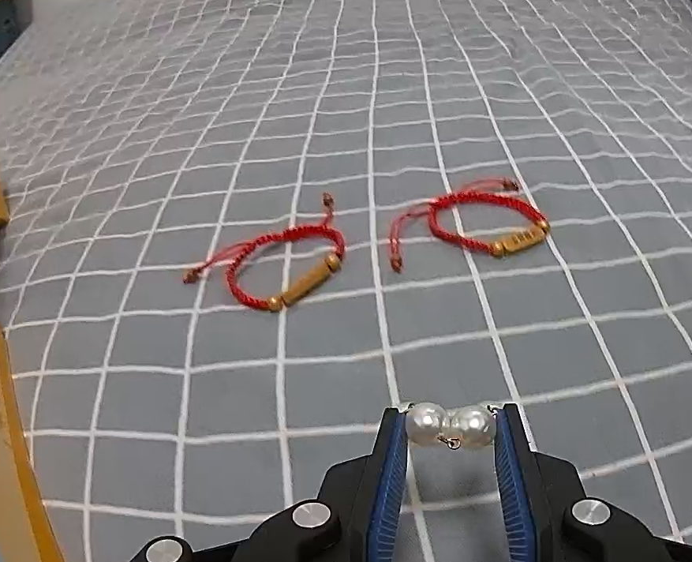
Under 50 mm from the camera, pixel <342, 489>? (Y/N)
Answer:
N.
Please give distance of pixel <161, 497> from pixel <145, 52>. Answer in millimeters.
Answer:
About 695 mm.
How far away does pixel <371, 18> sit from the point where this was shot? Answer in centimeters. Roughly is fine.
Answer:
About 61 cm.
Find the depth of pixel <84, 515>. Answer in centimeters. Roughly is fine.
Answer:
About 18 cm.
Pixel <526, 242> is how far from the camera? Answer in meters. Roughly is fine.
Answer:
About 0.25 m.
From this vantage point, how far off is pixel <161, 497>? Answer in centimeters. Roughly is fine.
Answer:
About 18 cm.
